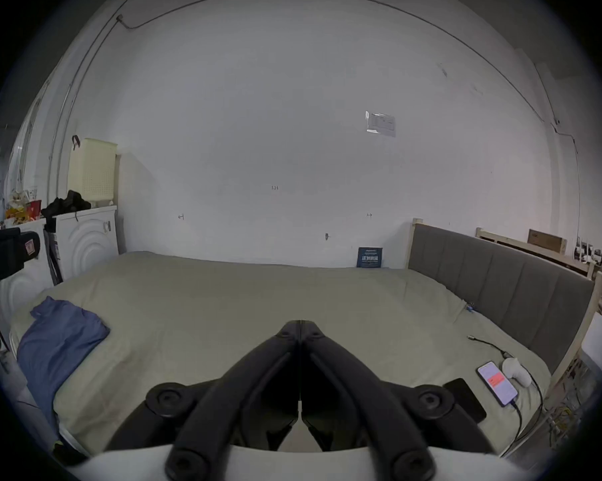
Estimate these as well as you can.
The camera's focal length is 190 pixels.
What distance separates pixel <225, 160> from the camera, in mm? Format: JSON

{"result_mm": 1061}

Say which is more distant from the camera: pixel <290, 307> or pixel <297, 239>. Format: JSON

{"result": "pixel <297, 239>"}

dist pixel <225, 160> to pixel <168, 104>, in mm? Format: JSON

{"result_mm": 742}

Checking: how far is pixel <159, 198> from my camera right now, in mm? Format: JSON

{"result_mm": 1083}

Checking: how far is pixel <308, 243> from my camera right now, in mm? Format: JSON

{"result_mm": 1187}

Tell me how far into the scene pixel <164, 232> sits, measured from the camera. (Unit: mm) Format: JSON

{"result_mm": 1133}

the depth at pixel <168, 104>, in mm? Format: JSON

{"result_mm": 936}

